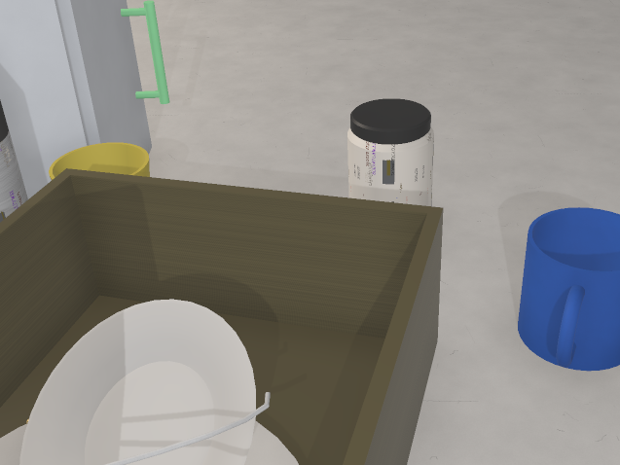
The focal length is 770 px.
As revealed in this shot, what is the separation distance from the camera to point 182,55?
1203 mm

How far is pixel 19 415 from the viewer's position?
21.59 inches

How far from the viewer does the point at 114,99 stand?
763mm

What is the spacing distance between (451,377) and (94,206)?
0.307m

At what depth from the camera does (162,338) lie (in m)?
0.502

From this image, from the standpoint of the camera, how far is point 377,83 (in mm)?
1064

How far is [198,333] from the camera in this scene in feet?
1.599

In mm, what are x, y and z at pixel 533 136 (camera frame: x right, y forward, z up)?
(263, 894, 112)

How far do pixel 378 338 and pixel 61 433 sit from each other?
23.9 centimetres

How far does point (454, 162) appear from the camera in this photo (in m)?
0.848

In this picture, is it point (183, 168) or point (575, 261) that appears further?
point (183, 168)

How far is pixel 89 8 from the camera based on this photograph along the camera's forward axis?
0.692 meters

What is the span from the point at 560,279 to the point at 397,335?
0.168 meters

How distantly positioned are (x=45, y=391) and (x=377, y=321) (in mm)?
242

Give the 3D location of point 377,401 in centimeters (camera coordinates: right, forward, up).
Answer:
(3.3, 37.8, -8.3)

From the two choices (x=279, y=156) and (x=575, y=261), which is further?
(x=279, y=156)

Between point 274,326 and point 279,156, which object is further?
point 279,156
